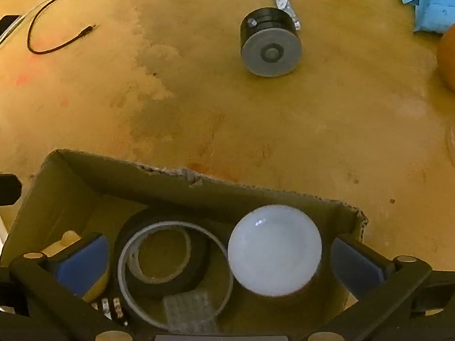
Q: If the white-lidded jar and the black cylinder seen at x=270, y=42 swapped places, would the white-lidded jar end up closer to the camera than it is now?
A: No
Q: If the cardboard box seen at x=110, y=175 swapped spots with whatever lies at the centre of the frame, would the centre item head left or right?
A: Left
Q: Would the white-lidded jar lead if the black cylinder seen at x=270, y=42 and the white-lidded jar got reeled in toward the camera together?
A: Yes
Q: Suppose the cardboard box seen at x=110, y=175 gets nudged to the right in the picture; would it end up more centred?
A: Yes
